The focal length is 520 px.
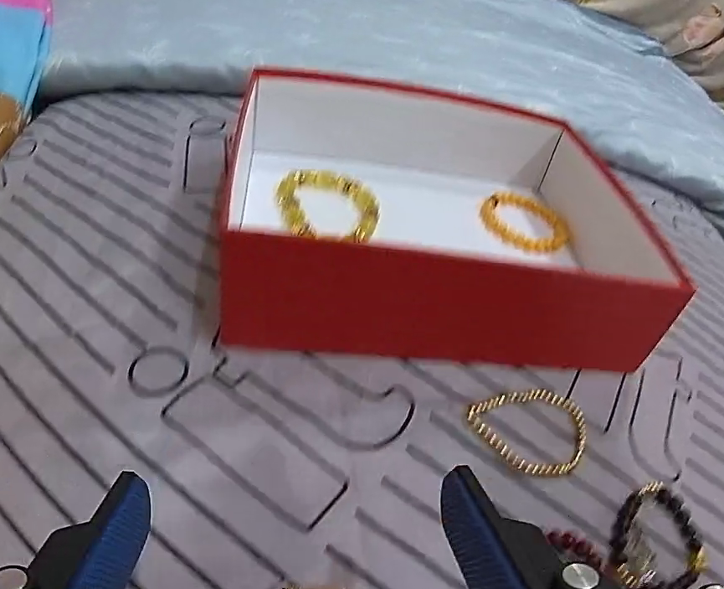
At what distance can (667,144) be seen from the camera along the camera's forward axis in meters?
0.515

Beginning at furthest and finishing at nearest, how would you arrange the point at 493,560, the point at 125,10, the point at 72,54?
the point at 125,10
the point at 72,54
the point at 493,560

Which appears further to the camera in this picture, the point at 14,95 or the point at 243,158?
the point at 14,95

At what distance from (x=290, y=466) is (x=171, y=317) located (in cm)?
9.1

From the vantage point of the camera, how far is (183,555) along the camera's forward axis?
0.503 feet

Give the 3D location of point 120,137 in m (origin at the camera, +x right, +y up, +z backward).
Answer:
(-0.171, 0.117, -0.332)

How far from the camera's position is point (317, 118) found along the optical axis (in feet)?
1.099

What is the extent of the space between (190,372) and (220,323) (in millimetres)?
25

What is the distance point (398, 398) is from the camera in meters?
0.222

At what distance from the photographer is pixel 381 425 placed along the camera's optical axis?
8.27 inches

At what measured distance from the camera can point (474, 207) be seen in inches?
13.70

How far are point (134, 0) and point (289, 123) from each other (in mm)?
361

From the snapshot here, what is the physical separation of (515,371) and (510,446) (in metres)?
0.044

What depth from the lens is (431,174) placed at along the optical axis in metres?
0.369

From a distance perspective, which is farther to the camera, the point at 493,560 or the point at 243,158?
the point at 243,158

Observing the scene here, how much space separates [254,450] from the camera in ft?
0.621

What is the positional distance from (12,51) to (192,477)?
399 mm

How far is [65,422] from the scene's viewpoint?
17.5 cm

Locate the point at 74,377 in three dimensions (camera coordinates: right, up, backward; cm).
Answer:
(-12.1, -3.4, -19.1)

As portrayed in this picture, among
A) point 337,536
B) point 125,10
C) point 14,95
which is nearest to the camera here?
point 337,536

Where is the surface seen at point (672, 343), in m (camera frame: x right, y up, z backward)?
(0.207, -0.027, -0.296)

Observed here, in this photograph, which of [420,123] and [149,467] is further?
[420,123]

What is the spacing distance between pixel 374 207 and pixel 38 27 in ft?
1.207
